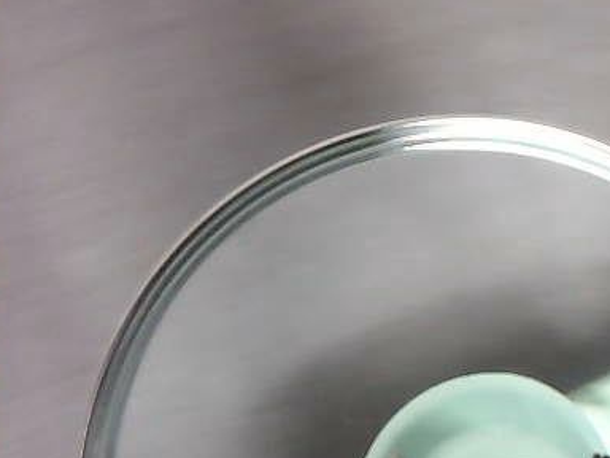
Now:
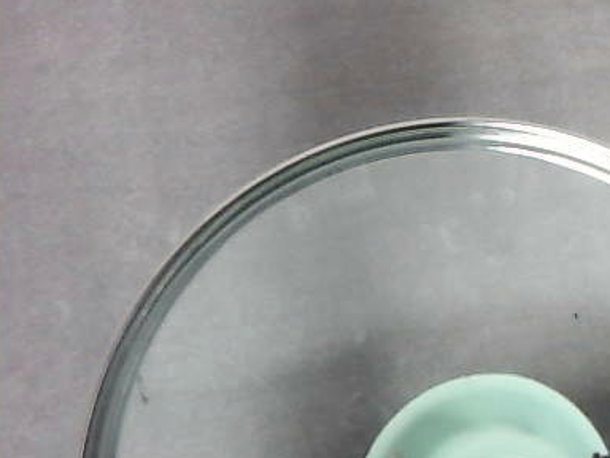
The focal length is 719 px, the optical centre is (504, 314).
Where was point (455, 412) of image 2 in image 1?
moved
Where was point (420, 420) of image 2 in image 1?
moved
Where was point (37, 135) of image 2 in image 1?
out of view
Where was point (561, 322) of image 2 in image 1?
[376, 319]
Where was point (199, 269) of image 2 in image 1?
moved
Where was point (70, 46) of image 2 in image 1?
out of view
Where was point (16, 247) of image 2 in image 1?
out of view
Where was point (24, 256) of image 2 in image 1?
out of view
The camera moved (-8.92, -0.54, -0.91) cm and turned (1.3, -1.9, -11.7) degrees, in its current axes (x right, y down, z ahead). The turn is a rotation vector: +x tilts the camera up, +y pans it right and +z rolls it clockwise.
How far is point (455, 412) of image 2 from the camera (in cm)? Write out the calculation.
Match in image 1: it moved, so can't triangulate
Depth by eye ≈ 12.1 cm
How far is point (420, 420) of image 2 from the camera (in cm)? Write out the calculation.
Match in image 1: it moved, so can't triangulate
Depth by eye ≈ 12.5 cm
